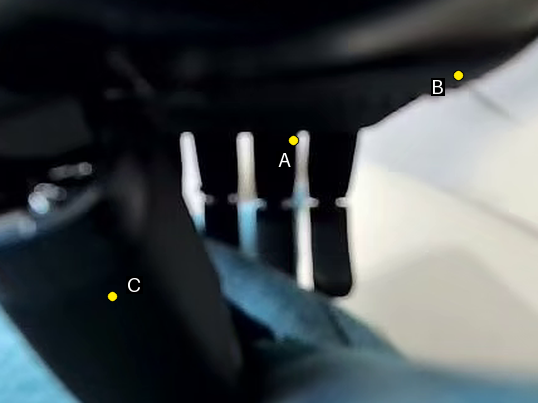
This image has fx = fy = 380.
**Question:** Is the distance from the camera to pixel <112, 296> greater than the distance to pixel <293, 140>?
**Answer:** no

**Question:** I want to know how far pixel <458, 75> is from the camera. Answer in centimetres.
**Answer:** 6.4

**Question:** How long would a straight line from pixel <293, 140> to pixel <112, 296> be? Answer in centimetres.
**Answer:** 8.9

